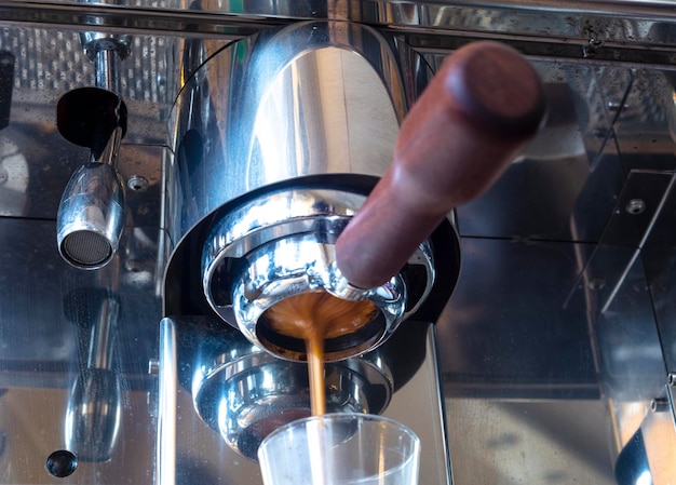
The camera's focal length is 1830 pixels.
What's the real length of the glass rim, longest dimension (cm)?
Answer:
Approx. 5.9 cm.
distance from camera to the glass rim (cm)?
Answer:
Approx. 69.8 cm.
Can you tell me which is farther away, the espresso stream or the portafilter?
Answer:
The espresso stream.
